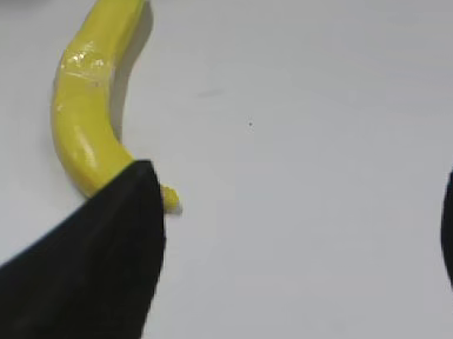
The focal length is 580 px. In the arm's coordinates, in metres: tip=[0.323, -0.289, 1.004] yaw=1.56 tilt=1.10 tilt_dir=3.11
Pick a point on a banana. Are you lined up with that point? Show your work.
Banana: pixel (85, 100)
Going straight down, the gripper lands: below the picture
Error right in the picture ≈ -0.126 m
Error up in the picture ≈ 0.162 m
Picture right, in the arm's axes = (cos(yaw), sin(yaw)) = (cos(1.56), sin(1.56)) = (0.011, 1.000)
Picture up, in the arm's axes = (-sin(yaw), cos(yaw)) = (-1.000, 0.011)
Move = error right * picture right + error up * picture up = -0.126 * (0.011, 1.000) + 0.162 * (-1.000, 0.011) = (-0.163, -0.124) m
New position = tip + move = (0.323, -0.289) + (-0.163, -0.124) = (0.160, -0.413) m
Length of the move = sqrt((-0.163)^2 + (-0.124)^2) = 0.205 m
Lined up (within 0.02 m)? 0.205 >= 0.02, so no
